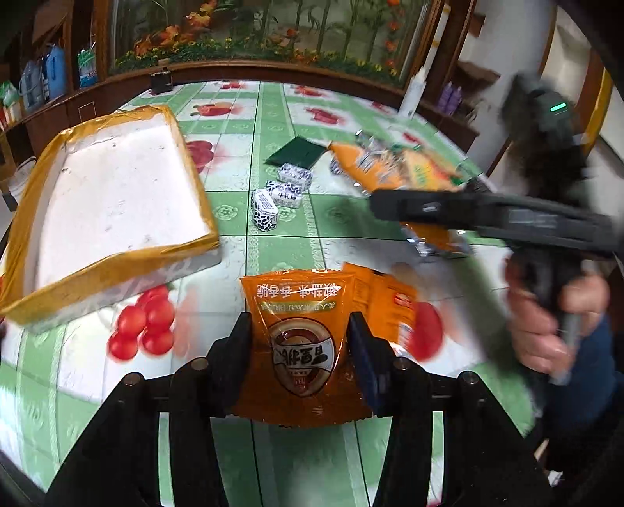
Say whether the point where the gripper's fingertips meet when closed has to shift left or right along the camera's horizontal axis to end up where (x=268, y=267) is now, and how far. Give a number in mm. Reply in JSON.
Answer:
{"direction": "left", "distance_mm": 23}

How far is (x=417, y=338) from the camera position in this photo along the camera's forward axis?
0.526 ft

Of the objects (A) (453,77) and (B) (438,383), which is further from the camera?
(A) (453,77)

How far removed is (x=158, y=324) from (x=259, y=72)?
126.5 cm

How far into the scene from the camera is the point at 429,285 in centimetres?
19.6

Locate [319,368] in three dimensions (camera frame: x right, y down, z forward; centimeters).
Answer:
(0.8, 4.8, 9.5)

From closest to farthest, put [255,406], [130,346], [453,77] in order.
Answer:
[255,406]
[130,346]
[453,77]

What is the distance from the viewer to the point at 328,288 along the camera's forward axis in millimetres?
109

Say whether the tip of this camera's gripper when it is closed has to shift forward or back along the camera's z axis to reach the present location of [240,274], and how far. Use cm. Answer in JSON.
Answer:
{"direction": "forward", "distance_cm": 3.7}

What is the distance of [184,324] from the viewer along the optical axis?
136 millimetres

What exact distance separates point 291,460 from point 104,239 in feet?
0.711

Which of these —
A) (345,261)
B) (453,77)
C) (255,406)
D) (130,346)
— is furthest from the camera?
(453,77)

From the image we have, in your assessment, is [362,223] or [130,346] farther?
[362,223]

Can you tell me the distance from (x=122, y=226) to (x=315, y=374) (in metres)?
0.195

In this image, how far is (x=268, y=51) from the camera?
91.1cm

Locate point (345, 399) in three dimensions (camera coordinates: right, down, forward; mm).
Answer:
(19, 62, 90)

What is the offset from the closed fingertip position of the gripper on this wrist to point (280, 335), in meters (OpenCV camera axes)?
(-0.009, 0.000, -0.029)

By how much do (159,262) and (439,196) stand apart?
160 millimetres

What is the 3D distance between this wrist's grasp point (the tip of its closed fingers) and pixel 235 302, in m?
0.049

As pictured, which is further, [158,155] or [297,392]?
[158,155]

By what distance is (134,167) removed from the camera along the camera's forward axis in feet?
0.720

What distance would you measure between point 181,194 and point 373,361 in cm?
21.2

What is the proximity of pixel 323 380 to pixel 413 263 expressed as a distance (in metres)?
0.157

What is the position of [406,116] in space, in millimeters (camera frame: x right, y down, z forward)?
(308, -401, 562)

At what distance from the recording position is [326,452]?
0.103 meters

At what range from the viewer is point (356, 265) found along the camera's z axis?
0.629 ft

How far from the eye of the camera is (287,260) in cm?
18.4
